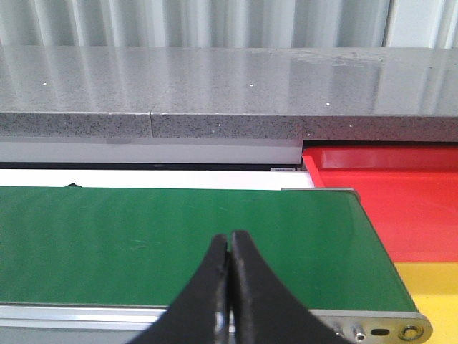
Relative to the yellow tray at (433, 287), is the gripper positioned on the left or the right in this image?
left

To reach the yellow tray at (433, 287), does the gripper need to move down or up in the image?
down

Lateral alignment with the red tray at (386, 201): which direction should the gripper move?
right

